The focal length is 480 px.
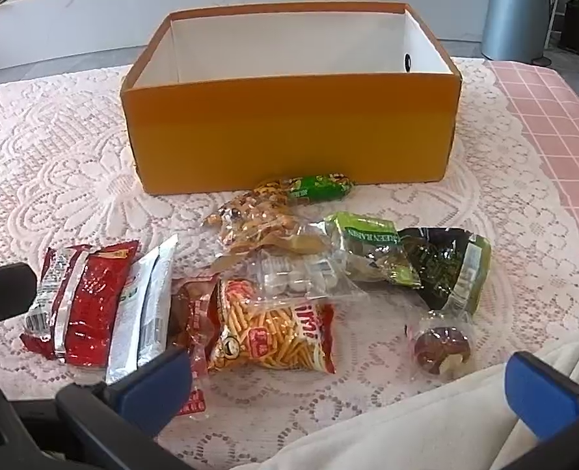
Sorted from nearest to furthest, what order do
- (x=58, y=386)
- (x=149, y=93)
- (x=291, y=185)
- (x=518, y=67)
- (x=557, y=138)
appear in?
(x=58, y=386)
(x=149, y=93)
(x=291, y=185)
(x=557, y=138)
(x=518, y=67)

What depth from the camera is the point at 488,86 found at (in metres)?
0.612

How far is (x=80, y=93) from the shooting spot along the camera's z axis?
2.122ft

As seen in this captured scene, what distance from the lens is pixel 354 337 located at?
0.340m

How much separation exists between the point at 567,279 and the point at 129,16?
185.5 centimetres

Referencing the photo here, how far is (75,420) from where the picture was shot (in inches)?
3.06

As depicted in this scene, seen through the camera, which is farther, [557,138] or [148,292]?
[557,138]

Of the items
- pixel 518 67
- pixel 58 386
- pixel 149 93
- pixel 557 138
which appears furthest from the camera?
pixel 518 67

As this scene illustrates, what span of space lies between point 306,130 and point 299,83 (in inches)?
1.83

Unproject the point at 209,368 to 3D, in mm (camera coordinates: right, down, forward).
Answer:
(-53, 85, 305)

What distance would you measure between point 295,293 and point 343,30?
1.229 feet

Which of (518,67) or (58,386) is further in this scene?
(518,67)

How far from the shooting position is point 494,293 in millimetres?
358

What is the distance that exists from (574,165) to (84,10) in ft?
6.142

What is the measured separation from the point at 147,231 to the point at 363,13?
0.355 m

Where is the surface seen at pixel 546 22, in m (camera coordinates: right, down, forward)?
(0.906, -0.783, 1.467)

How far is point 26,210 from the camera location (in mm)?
464

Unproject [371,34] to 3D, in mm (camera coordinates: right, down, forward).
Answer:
(95, -246, 556)

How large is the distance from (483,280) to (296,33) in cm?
37.8

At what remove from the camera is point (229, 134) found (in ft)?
1.364

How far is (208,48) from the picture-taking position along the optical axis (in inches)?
22.27

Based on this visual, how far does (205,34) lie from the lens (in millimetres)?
552

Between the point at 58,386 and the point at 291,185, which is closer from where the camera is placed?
the point at 58,386
